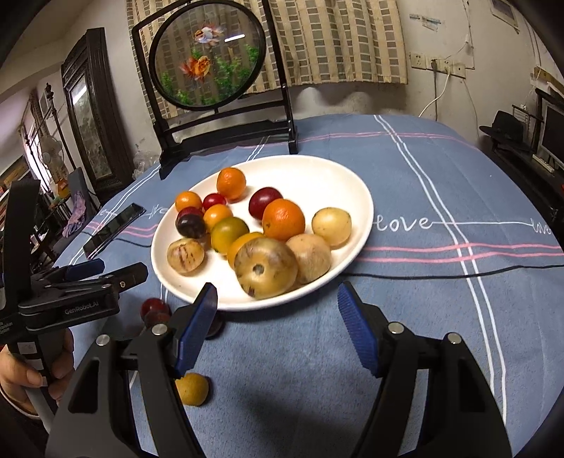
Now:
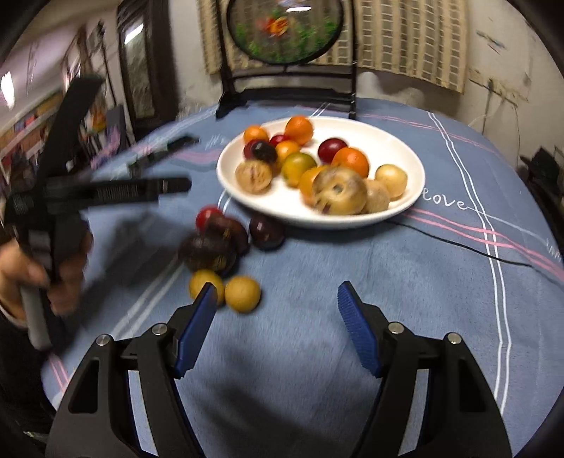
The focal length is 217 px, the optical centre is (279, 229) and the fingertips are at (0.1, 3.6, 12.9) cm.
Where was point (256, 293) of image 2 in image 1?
[204, 387]
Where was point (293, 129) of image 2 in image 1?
[222, 185]
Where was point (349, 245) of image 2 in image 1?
[294, 317]
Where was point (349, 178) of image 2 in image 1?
[270, 252]
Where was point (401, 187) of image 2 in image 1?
[345, 231]
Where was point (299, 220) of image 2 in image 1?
[232, 307]
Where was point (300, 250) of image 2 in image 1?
[241, 333]
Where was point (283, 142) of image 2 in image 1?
[212, 206]
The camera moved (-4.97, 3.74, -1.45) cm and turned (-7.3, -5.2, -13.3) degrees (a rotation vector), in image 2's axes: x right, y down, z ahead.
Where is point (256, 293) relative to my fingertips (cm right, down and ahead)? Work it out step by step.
Match in image 1: (204, 387)
Lens distortion: too large to triangulate
Estimated depth ≈ 14.5 cm
Right of the camera = (x − centre x) × depth / focal length = (256 − 279) × 14.5 / 217 = -1.5 cm
Down from the camera = (y − centre y) × depth / focal length = (293 − 229) × 14.5 / 217 = 4.3 cm
Offset = (right, down, depth) − fingertips = (-1.5, 4.3, 14.5) − (0.1, 3.6, 12.9) = (-1.6, 0.7, 1.6) cm
Between the fingers? maybe
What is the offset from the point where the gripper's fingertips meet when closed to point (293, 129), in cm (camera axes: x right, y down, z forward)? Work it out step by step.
Match in image 1: (222, 185)
Lens distortion: small
Corrected for the turn = (222, 185) rotated by (7.3, 5.2, 13.3) degrees = (256, 146)
Shift in x = 256 − 293 = -37 px
Pixels from centre = 256 − 279 = -23 px
Depth = (focal length × move right − pixels from centre × move ahead) / shift = (217 × (-4.97) − (-23) × (-1.45)) / (-37) = (-1078.49 − 33.35) / (-37) = -1111.84 / (-37) = 30.0 cm
Right of the camera ≈ 2.0 cm
Down from the camera ≈ -15.0 cm
Offset = (right, down, depth) − fingertips = (2.0, -15.0, 30.0) − (0.1, 3.6, 12.9) = (1.9, -18.6, 17.1) cm
Between the fingers? no
